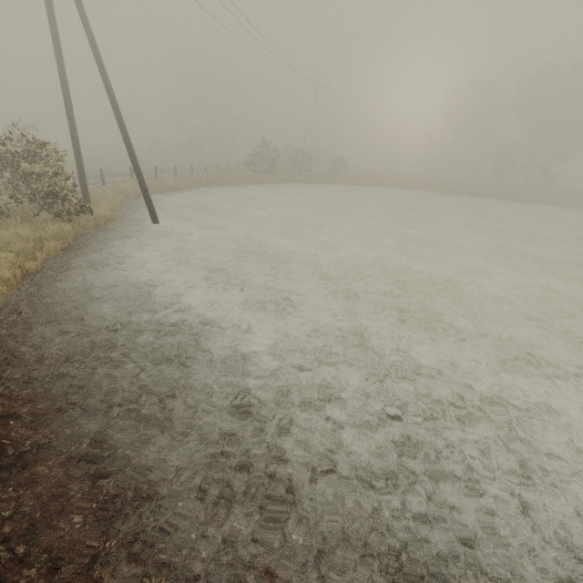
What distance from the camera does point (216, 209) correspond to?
16109 mm

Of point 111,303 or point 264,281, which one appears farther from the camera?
point 264,281

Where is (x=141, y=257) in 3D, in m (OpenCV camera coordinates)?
(-4.56, -1.04, 8.88)

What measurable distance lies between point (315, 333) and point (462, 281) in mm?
6407

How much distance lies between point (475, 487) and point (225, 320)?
15.6 ft

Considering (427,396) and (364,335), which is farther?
(364,335)

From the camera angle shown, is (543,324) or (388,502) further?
(543,324)

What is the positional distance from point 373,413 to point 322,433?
88 cm

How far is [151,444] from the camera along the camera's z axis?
346 cm

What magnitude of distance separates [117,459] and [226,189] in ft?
74.6

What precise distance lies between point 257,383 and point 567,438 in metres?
4.54

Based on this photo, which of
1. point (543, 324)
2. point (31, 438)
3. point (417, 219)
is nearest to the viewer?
point (31, 438)

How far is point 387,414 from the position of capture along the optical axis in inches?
167

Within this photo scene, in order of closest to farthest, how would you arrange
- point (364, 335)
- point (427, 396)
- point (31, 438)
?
point (31, 438) < point (427, 396) < point (364, 335)

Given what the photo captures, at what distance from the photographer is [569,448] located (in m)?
4.02

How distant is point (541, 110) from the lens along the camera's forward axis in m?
34.8

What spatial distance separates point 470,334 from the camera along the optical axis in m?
6.57

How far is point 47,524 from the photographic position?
2.67 m

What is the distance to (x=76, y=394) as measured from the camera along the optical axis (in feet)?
13.2
